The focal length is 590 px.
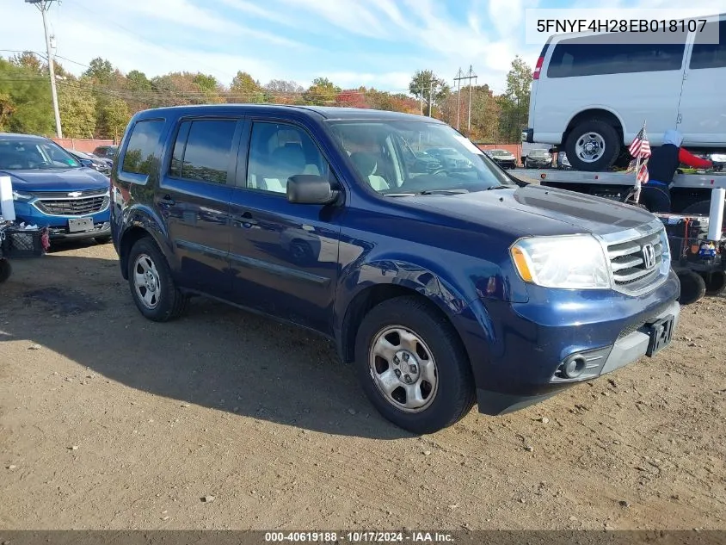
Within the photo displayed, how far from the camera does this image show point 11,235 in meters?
6.46

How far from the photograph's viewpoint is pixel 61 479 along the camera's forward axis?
3.13 m

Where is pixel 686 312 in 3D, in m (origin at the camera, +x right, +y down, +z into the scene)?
(3.27, 0.40, 5.99)

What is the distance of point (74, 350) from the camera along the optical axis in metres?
4.94

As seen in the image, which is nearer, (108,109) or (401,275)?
(401,275)

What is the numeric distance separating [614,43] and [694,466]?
6.93 meters

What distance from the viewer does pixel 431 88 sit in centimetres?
7487

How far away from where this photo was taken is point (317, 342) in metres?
5.11

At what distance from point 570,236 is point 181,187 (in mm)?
3251

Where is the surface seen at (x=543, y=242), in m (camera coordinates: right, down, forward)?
(0.93, -0.15, 3.04)

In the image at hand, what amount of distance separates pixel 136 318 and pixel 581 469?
14.1ft

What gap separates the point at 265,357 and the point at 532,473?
2.37 metres

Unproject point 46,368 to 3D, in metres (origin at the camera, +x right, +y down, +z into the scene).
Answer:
(-2.44, 0.74, 4.57)

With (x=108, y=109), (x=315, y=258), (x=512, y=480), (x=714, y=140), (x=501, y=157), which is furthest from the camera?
(x=108, y=109)

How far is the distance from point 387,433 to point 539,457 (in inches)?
35.0

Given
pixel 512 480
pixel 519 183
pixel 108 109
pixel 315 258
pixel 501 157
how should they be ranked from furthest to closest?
pixel 108 109 > pixel 501 157 > pixel 519 183 > pixel 315 258 > pixel 512 480

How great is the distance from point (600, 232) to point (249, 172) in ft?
8.26

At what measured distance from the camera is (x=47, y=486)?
3.07 metres

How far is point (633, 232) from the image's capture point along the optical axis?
343 centimetres

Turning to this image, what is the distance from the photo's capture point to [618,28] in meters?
8.47

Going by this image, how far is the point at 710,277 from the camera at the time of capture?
6614mm

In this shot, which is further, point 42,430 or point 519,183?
point 519,183

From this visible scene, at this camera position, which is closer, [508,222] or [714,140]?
[508,222]
